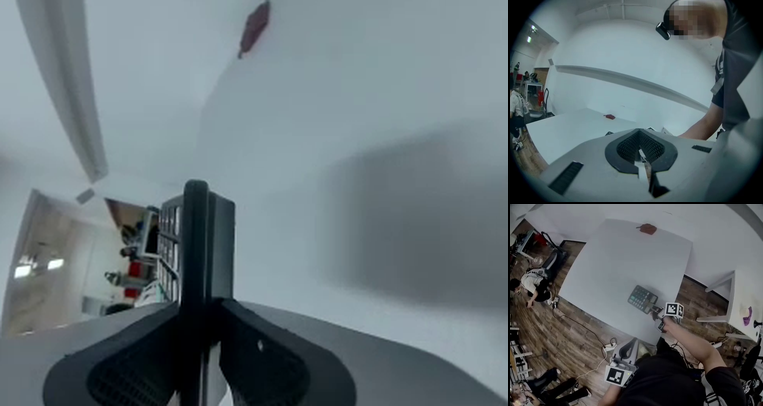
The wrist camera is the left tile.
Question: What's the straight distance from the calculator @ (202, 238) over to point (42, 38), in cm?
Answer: 93.6

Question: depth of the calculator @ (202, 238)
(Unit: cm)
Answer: 9.6

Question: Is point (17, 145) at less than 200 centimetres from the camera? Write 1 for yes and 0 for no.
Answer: 1

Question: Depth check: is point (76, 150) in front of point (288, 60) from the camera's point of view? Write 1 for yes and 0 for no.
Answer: 0

